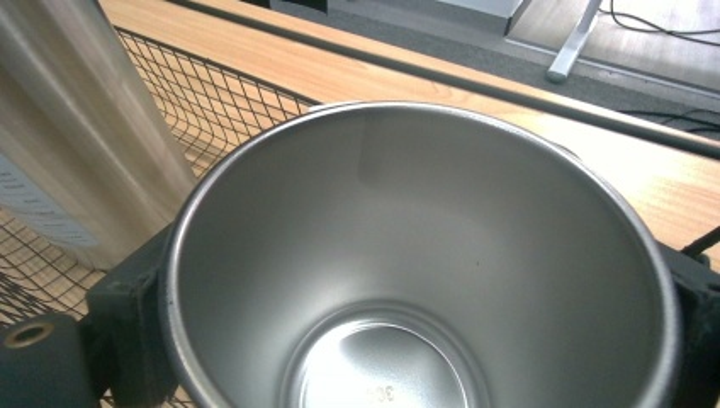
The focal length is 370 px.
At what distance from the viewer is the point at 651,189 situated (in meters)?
0.244

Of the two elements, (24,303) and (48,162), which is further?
(24,303)

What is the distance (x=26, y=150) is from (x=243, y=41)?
26.7 centimetres

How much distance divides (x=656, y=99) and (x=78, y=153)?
1.700m

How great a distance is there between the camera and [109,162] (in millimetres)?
167

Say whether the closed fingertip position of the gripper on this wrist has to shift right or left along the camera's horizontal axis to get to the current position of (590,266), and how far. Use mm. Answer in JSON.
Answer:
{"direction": "right", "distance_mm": 41}

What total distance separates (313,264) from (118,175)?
0.405 ft

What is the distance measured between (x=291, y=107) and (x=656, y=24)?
6.486ft

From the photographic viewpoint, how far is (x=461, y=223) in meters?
0.102

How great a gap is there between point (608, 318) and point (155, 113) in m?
0.206

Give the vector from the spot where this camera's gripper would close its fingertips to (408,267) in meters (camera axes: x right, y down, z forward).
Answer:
(0.007, 0.014, 0.004)

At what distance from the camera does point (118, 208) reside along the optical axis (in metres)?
0.183

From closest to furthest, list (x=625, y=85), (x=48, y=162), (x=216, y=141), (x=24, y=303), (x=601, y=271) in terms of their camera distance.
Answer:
(x=601, y=271), (x=48, y=162), (x=24, y=303), (x=216, y=141), (x=625, y=85)

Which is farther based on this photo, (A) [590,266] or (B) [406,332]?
(B) [406,332]

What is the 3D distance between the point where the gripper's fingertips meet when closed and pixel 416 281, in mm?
21

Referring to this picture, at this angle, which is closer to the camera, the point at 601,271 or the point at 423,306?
the point at 601,271

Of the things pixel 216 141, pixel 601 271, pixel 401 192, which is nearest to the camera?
pixel 601 271

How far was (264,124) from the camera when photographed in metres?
0.290

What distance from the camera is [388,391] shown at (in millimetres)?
107

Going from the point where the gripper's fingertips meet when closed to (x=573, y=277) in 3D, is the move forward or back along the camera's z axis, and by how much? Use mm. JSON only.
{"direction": "back", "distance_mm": 29}

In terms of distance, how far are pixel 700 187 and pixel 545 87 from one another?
1.261m

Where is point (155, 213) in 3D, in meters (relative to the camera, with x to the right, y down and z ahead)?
(-0.113, 0.005, 0.203)

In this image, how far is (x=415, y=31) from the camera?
62.87 inches

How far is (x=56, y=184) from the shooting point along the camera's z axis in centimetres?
15.9

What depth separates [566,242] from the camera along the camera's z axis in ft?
0.277

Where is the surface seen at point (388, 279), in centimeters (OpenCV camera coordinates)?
(0.9, 2.5, 11.9)

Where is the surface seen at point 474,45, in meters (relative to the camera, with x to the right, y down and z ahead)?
(0.475, -0.654, 1.518)
